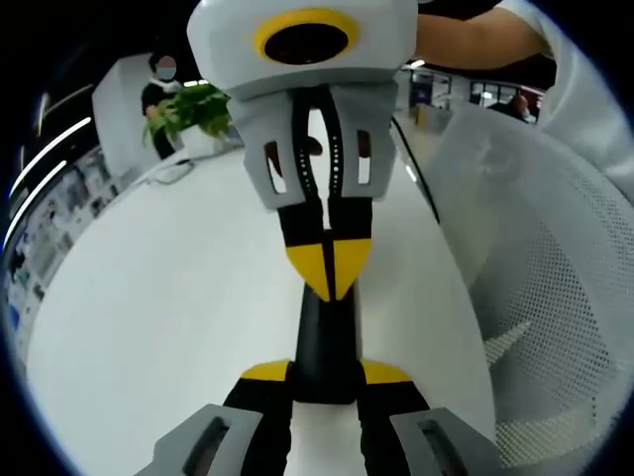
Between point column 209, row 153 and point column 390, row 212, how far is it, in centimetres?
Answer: approximately 63.8 centimeters
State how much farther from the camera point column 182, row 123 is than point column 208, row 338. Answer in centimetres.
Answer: approximately 25.6 centimeters
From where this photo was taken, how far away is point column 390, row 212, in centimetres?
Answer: approximately 24.3 centimeters
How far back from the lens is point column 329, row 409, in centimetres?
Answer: approximately 10.5 centimeters
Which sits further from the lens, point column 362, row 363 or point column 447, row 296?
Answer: point column 447, row 296
